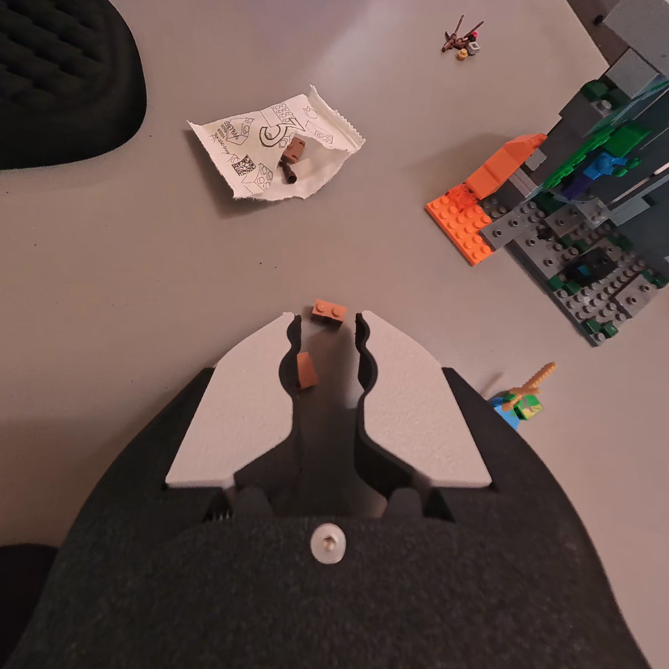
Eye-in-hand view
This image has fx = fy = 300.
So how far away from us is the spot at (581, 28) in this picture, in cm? Roughly 29.5 cm
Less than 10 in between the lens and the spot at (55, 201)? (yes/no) Yes
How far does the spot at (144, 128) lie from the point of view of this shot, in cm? Roughly 16.8 cm
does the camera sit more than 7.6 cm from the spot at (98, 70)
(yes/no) Yes
